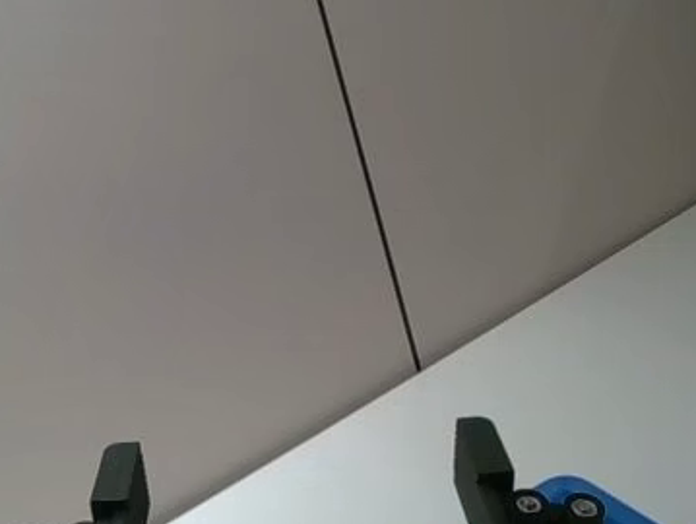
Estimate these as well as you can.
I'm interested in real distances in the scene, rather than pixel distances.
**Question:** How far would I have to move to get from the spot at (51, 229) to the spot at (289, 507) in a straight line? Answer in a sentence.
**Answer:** As the crow flies, the spot at (51, 229) to the spot at (289, 507) is 23.5 centimeters.

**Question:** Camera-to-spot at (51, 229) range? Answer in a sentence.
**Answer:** By my estimate, the spot at (51, 229) is 44.3 centimeters from the camera.

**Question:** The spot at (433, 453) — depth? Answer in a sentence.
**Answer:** The spot at (433, 453) sits 52.7 centimeters from the camera.

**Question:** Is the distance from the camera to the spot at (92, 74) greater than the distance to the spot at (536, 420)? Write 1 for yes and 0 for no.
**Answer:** 0

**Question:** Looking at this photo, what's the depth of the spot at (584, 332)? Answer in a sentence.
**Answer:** The distance between the lens and the spot at (584, 332) is 61.2 centimeters.

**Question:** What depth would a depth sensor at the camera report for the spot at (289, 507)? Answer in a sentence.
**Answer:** In camera coordinates, the spot at (289, 507) has a depth of 51.0 centimeters.

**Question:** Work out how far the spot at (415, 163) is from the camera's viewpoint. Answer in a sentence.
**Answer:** The estimated depth of the spot at (415, 163) from the camera is 57.9 centimeters.

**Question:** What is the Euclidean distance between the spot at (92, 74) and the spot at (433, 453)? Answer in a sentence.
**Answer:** The straight-line distance between the spot at (92, 74) and the spot at (433, 453) is 32.8 centimeters.

